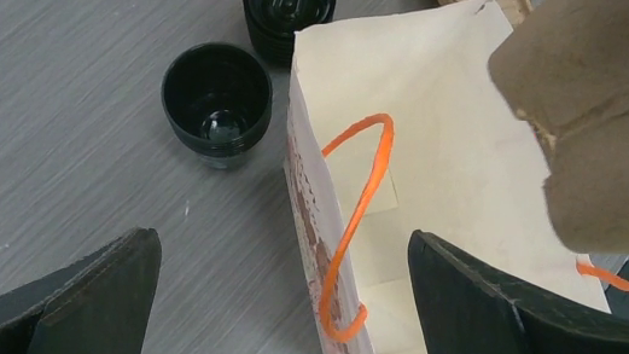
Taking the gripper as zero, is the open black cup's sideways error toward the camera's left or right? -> left
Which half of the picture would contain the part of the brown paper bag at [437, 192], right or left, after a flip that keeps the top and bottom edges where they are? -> left
